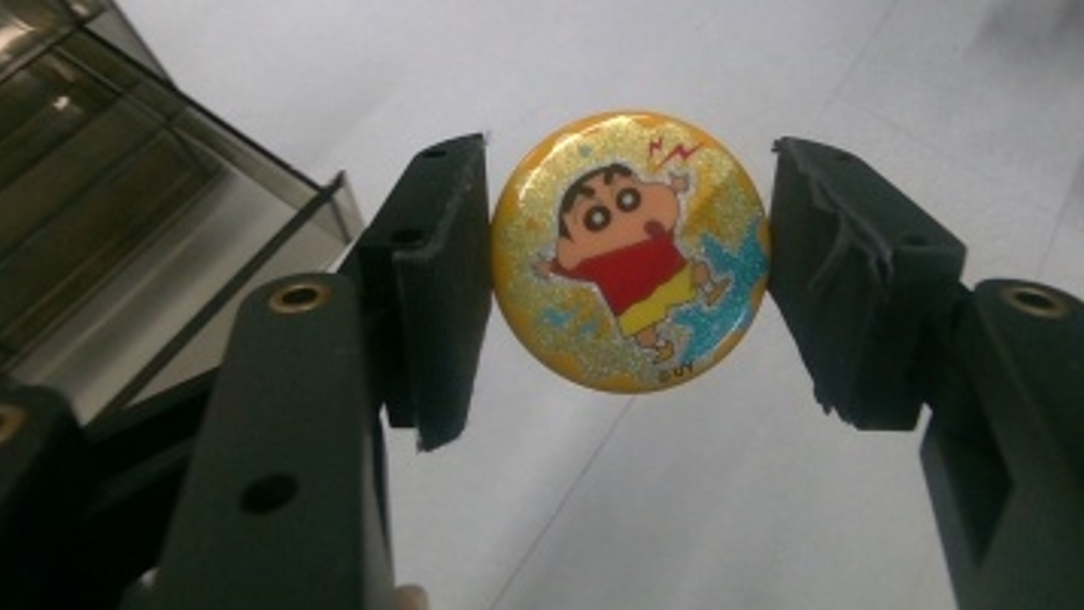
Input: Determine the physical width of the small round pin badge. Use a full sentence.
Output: Width-wise, the small round pin badge comes in at 0.039 m.
